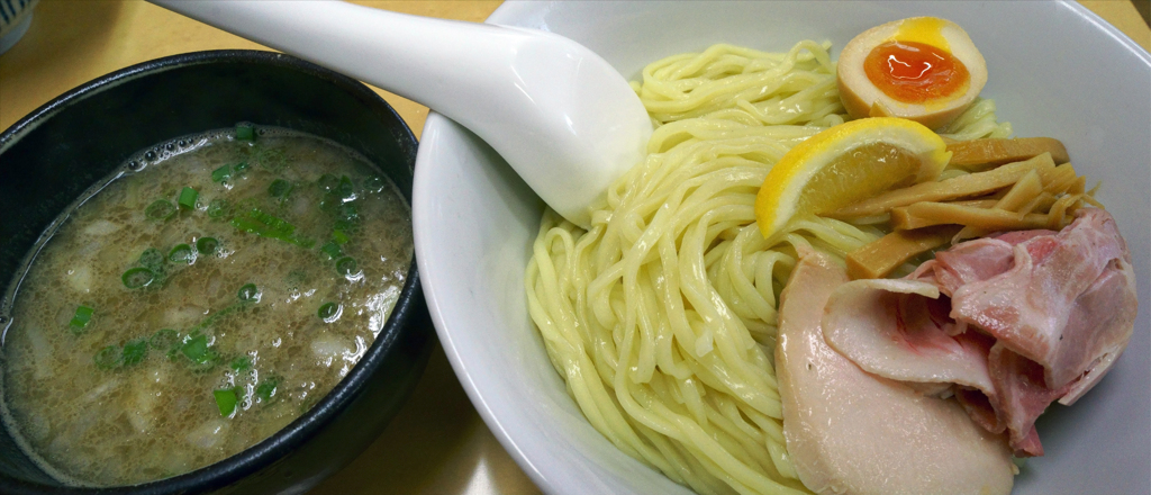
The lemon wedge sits 0.208 metres from the camera.
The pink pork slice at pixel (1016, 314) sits 0.186 metres from the camera.
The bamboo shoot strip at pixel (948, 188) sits 0.212 metres from the camera.
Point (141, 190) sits 0.257 metres from the camera.
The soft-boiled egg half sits 0.246 metres from the camera.
